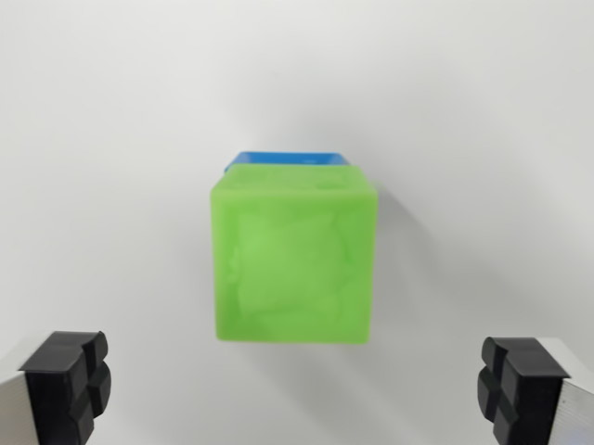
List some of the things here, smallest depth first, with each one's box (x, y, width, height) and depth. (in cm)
green cube: [211, 163, 167, 180], 15.6 cm
blue block: [226, 152, 123, 20], 24.0 cm

